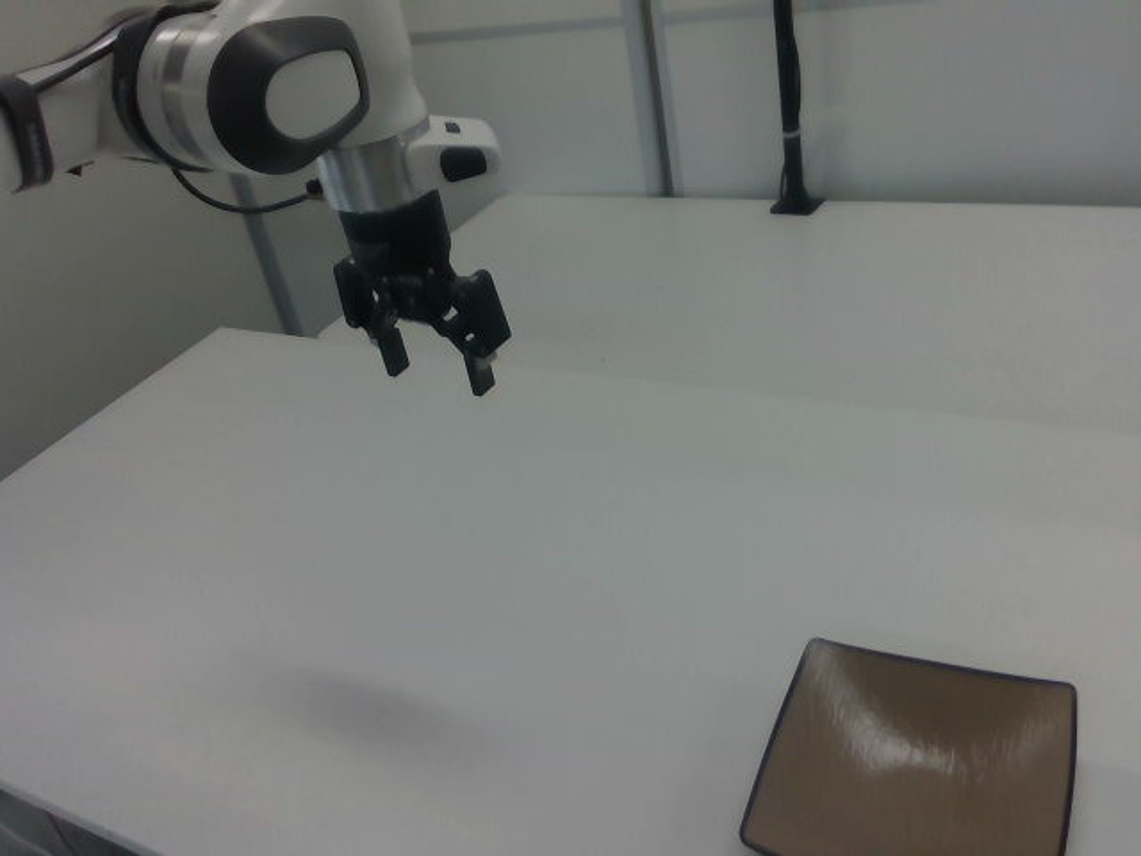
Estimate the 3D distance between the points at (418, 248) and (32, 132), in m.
0.257
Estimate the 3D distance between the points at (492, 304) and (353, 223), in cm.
11.7
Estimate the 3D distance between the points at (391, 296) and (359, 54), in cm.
19.5
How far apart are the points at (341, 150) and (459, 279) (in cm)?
12.9
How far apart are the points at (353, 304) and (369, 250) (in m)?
0.097
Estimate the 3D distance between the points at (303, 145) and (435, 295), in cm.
17.8
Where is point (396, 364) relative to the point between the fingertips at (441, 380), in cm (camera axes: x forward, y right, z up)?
1.6, -3.9, 1.4
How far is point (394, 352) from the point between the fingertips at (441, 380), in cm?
4.8
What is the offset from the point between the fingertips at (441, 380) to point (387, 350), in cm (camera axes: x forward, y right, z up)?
0.4, -4.5, 2.5
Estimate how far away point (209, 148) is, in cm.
65.9
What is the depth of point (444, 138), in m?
0.756
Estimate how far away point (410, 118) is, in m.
0.743
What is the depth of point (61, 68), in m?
0.674
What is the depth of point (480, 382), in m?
0.852
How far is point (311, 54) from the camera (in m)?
0.650
